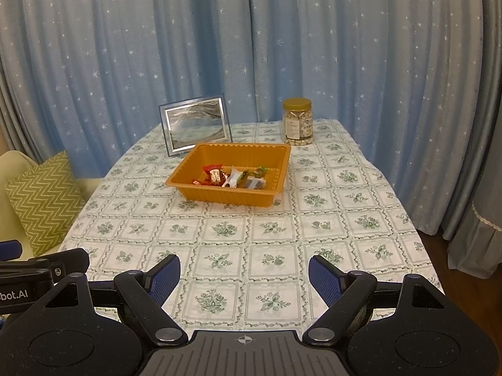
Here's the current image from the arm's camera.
How wide should I open the fingers to get around the jar seen at (x=298, y=114)? Reply in plain English.
Answer: I'd put it at 91 millimetres.
Please, the length of the jar seen at (x=298, y=114)? Reply in plain English.
Answer: It's about 154 millimetres long.
For the log: distance between the jar seen at (x=298, y=114) and the green zigzag cushion seen at (x=45, y=195)? Reply in plain English.
Answer: I get 1116 millimetres.
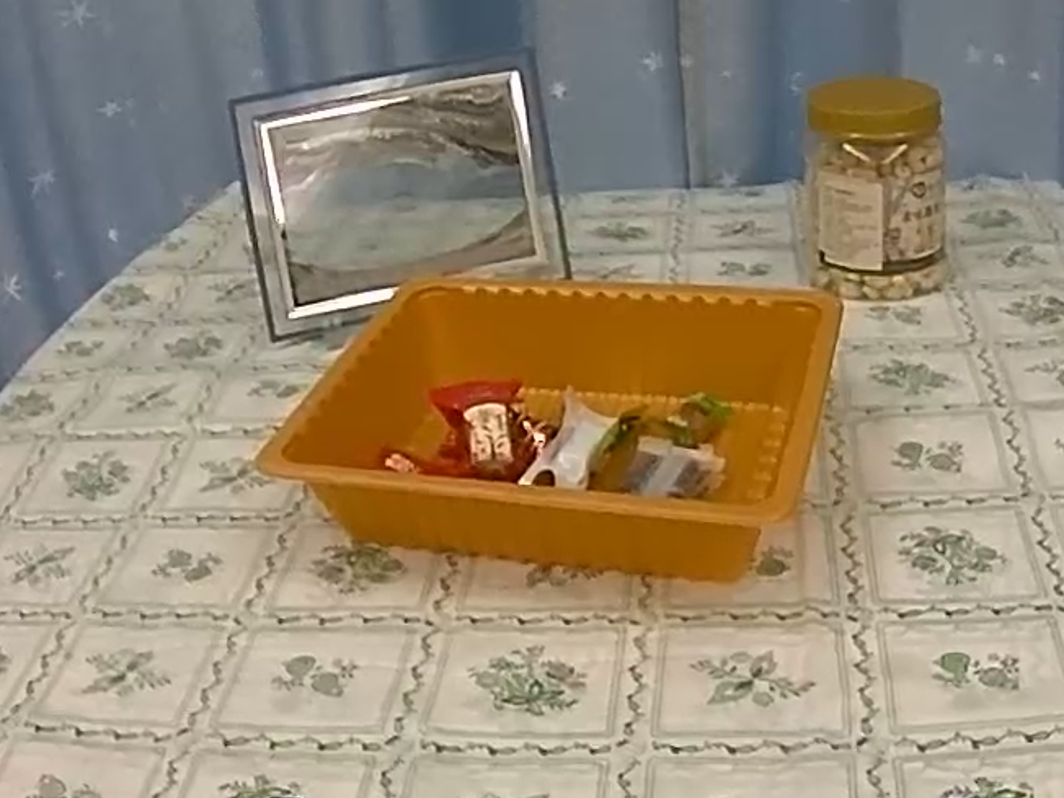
For the log: distance between the orange tray seen at (x=620, y=346) and the jar seen at (x=873, y=133)? Reply in plain English.
Answer: I get 230 millimetres.
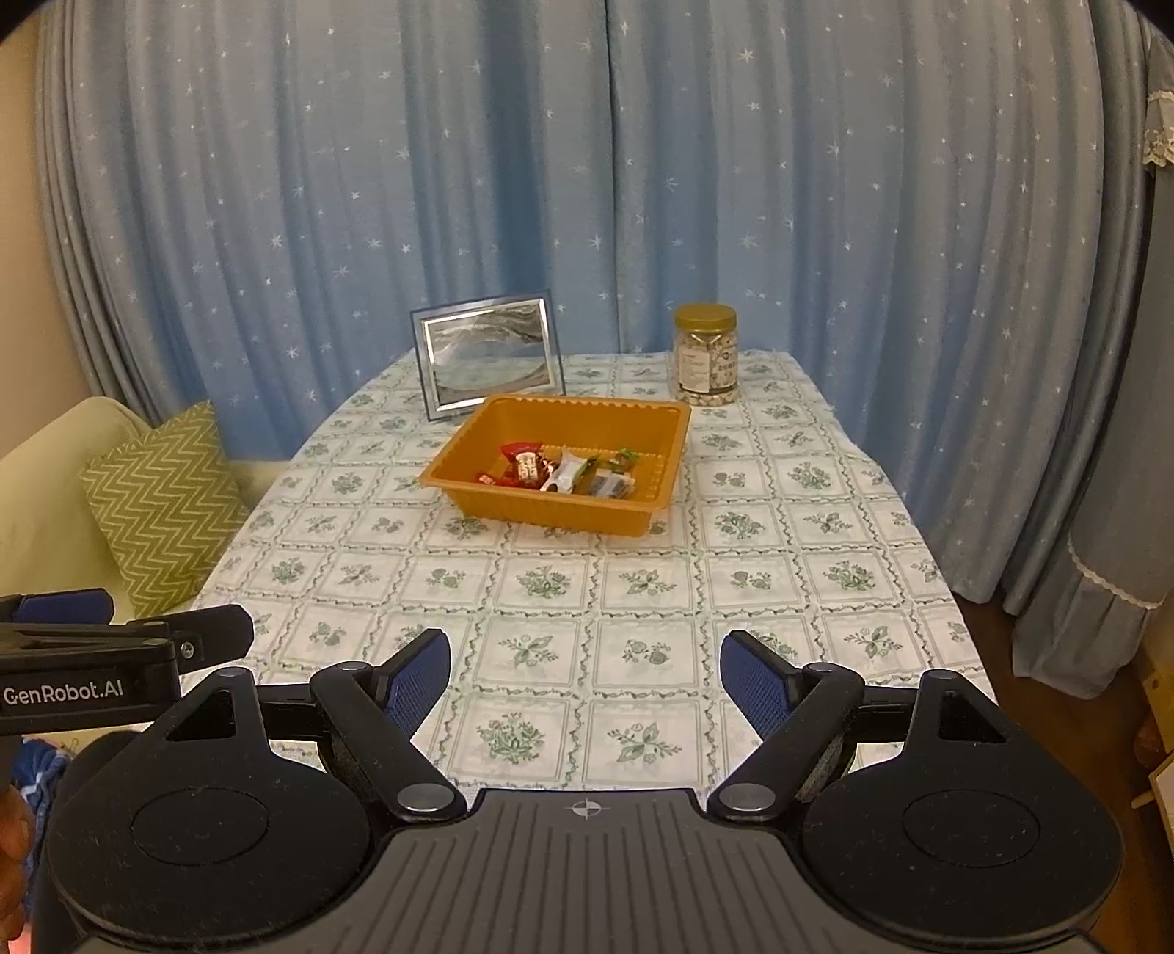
For the log: distance between the green zigzag cushion seen at (x=169, y=508) and the orange tray seen at (x=585, y=425)? Reply in plain English.
Answer: I get 928 millimetres.
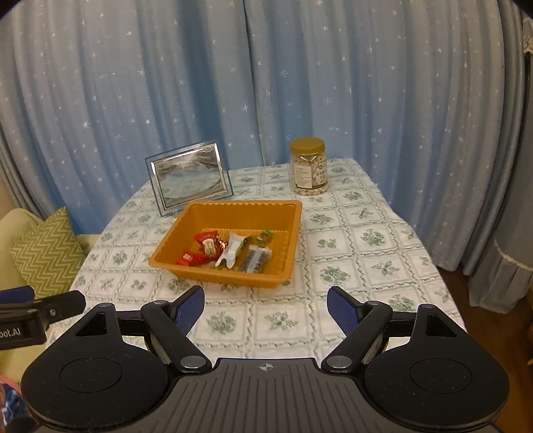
For the log: distance between the jar seen at (x=308, y=151) and the orange tray seen at (x=247, y=217)? Reply in plain English.
Answer: I get 229 millimetres.
